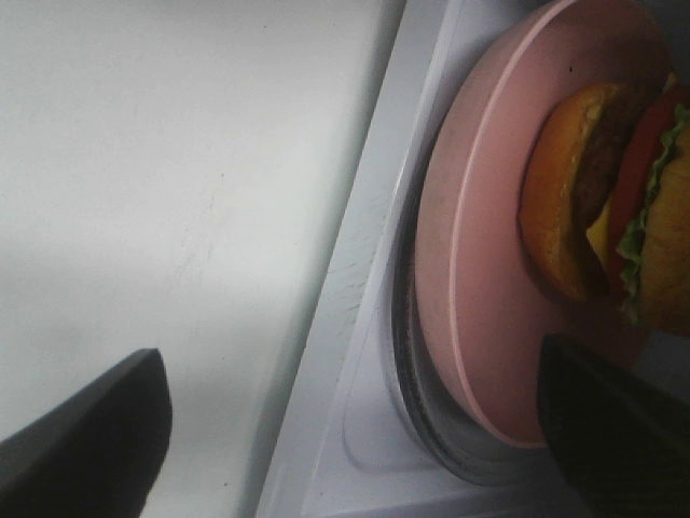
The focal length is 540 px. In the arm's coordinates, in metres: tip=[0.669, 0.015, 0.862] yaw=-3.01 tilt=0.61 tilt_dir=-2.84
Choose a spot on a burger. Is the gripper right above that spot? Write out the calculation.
Burger: at (605, 215)
Spot straight below the gripper: (171, 253)
Error right in the image ~ 0.147 m
Error up in the image ~ 0.015 m
Image right, in the arm's axes = (cos(yaw), sin(yaw)) = (cos(-3.01), sin(-3.01)) = (-0.991, -0.131)
Image up, in the arm's axes = (-sin(yaw), cos(yaw)) = (0.131, -0.991)
Move = error right * image right + error up * image up = 0.147 * (-0.991, -0.131) + 0.015 * (0.131, -0.991) = (-0.144, -0.034) m
Target = tip + move = (0.669, 0.015) + (-0.144, -0.034) = (0.525, -0.019) m
Distance to move = sqrt((-0.144)**2 + (-0.034)**2) = 0.148 m
Lined up (within 0.02 m)? 0.148 >= 0.02, so no
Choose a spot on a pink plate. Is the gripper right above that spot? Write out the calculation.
Pink plate: at (487, 308)
Spot straight below the gripper: (171, 253)
Error right in the image ~ 0.129 m
Error up in the image ~ -0.034 m
Image right, in the arm's axes = (cos(yaw), sin(yaw)) = (cos(-3.01), sin(-3.01)) = (-0.991, -0.131)
Image up, in the arm's axes = (-sin(yaw), cos(yaw)) = (0.131, -0.991)
Move = error right * image right + error up * image up = 0.129 * (-0.991, -0.131) + (-0.034) * (0.131, -0.991) = (-0.132, 0.017) m
Target = tip + move = (0.669, 0.015) + (-0.132, 0.017) = (0.537, 0.032) m
Distance to move = sqrt((-0.132)**2 + 0.017**2) = 0.133 m
Lined up (within 0.02 m)? 0.133 >= 0.02, so no
